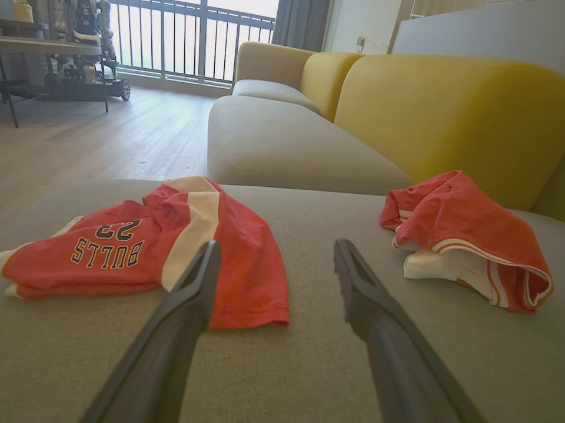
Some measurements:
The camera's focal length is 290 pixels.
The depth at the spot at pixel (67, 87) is 8 feet.
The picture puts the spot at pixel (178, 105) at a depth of 9 feet.
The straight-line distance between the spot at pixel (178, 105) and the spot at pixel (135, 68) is 4 feet.
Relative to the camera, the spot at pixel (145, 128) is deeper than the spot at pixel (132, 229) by 6 feet.
